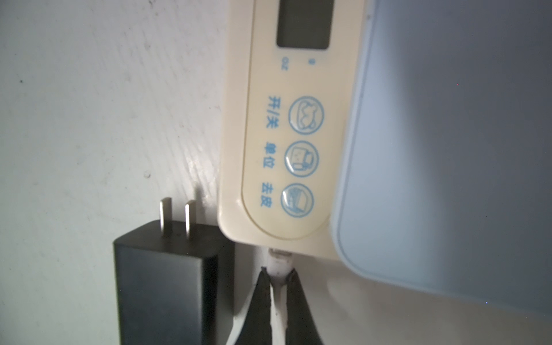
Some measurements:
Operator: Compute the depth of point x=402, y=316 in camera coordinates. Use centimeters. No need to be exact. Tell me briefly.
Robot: Point x=402, y=316 has a depth from the camera of 9 cm.
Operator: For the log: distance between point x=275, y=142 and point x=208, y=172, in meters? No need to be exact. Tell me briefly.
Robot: The estimated distance from point x=208, y=172 to point x=275, y=142 is 0.04 m.
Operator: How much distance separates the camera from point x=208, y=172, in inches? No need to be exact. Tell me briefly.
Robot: The depth of point x=208, y=172 is 4 in.
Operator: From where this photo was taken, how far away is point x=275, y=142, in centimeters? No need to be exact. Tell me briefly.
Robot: Point x=275, y=142 is at a depth of 7 cm.
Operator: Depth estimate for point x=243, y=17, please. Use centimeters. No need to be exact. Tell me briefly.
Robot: Point x=243, y=17 lies at roughly 7 cm from the camera.
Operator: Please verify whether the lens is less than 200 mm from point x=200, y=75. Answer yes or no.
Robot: yes
